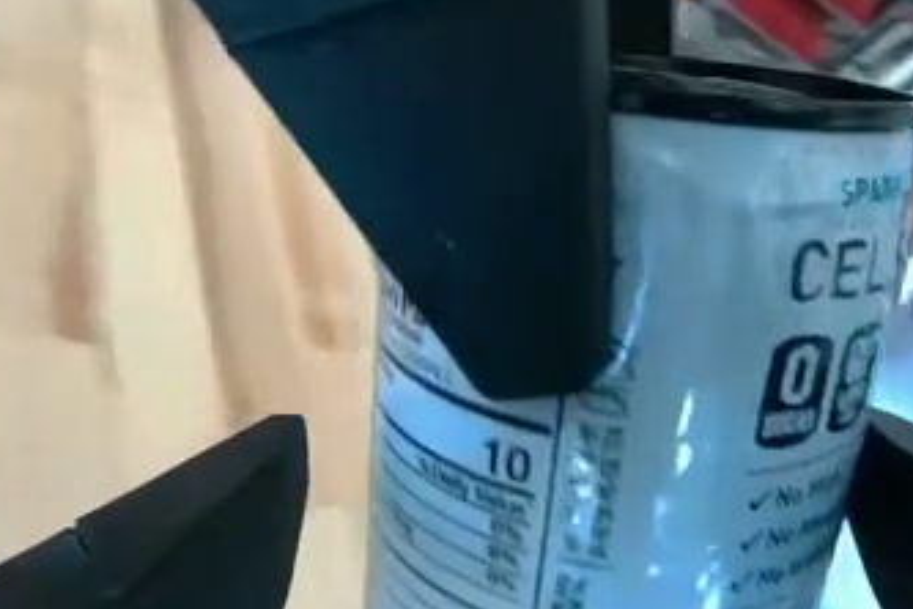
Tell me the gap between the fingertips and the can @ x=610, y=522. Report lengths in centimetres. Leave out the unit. 3.0
